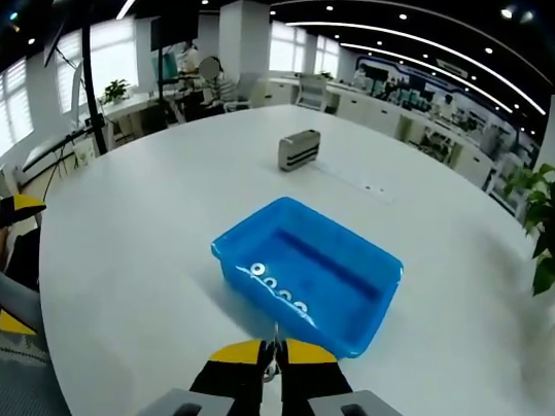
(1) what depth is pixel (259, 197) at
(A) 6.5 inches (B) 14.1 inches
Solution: B
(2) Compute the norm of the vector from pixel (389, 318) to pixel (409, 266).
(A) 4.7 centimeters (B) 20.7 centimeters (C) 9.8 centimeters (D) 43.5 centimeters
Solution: C
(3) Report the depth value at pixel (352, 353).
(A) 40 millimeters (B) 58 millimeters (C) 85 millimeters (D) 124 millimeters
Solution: D
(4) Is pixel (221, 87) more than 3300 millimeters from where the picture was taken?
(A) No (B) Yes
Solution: A
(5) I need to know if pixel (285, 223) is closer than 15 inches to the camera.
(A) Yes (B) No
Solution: A
